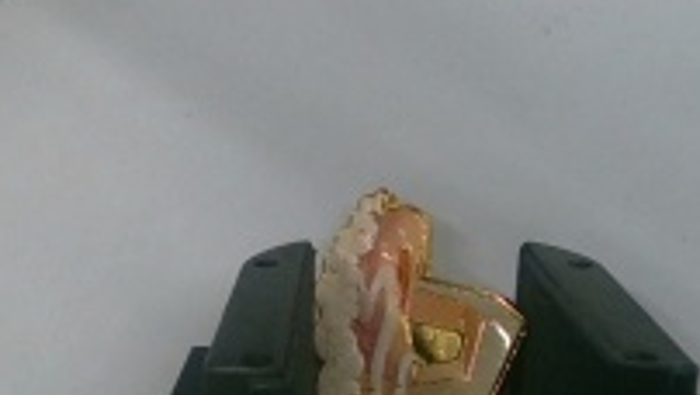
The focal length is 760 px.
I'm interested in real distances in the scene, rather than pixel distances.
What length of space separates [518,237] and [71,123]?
0.071 meters

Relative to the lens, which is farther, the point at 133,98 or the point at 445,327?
the point at 133,98

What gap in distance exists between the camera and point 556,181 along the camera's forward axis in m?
0.116

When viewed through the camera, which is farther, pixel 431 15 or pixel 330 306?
pixel 431 15

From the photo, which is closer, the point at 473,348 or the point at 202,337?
the point at 473,348

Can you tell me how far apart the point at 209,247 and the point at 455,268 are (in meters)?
0.037

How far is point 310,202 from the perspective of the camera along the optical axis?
0.115 metres

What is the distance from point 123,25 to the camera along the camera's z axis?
12.3cm

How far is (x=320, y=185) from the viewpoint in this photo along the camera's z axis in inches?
4.55

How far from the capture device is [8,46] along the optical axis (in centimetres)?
12.1

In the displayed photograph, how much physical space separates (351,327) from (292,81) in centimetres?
4.3

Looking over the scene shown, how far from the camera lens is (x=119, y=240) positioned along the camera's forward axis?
0.368 ft

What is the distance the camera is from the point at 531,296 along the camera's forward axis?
0.283ft

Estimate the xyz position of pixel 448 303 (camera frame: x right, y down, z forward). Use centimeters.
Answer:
(1.2, 1.3, 9.3)

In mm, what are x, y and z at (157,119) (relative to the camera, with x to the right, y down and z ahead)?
(-30, -12, 118)

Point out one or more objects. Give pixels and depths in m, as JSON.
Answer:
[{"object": "gold clip", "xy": [407, 337], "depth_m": 0.099}]

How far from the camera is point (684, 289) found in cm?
11.2
